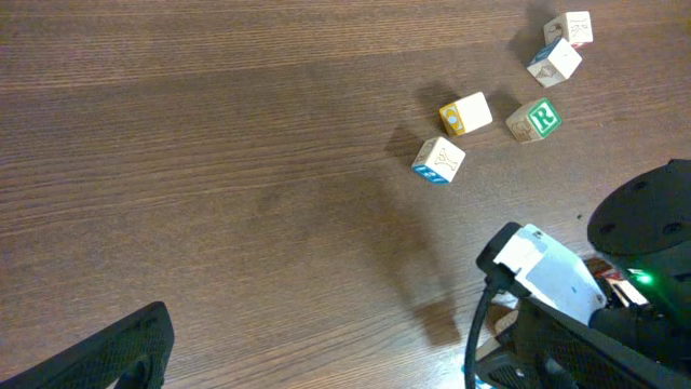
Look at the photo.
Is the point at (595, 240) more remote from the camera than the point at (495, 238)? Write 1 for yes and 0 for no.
0
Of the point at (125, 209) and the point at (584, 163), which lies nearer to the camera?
Weighing the point at (125, 209) against the point at (584, 163) for camera distance, the nearer is the point at (125, 209).
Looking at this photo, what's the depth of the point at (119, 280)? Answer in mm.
From the viewpoint of this photo, the point at (119, 280) is 280 mm away.
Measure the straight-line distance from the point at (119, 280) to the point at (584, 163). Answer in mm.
Measured in 3D, the distance from the point at (119, 280) to the point at (584, 163) is 469 mm.
